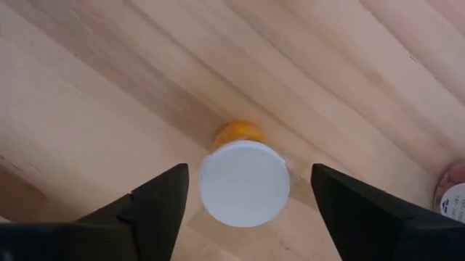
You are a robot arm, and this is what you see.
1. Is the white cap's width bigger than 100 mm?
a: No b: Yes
a
